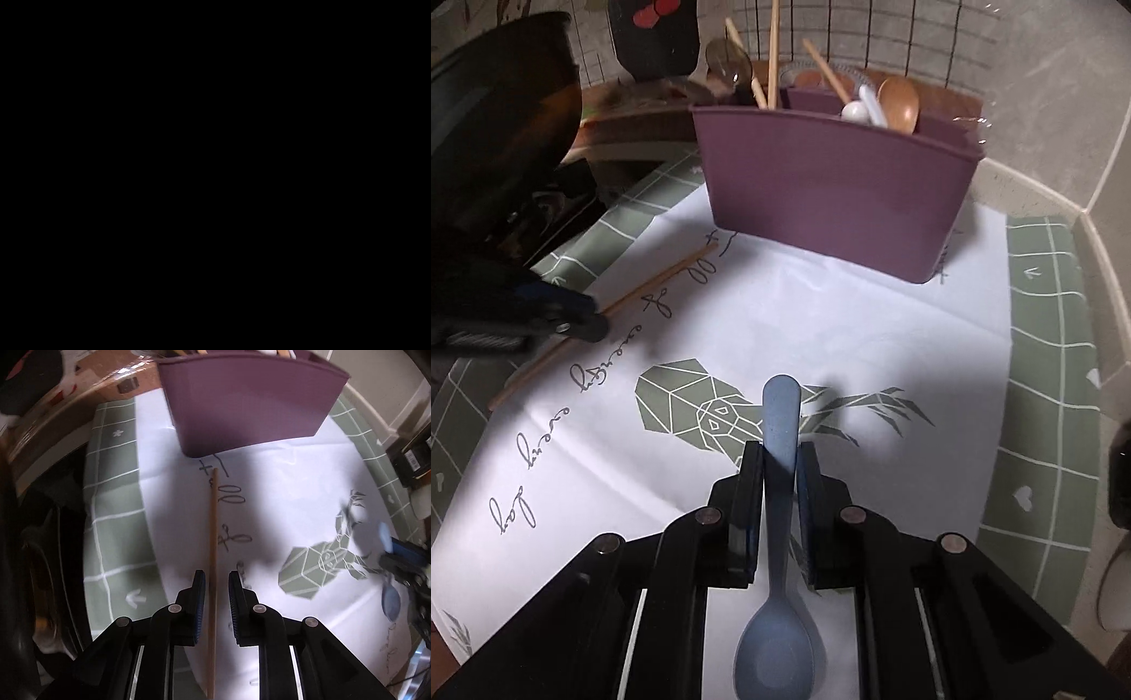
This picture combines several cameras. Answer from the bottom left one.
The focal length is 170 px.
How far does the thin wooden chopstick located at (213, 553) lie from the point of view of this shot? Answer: 137 mm
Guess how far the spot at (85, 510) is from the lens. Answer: 137 mm
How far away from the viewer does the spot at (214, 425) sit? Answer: 126 mm
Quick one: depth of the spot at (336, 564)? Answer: 134 mm
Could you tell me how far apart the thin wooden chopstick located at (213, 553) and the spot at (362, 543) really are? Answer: 165 mm
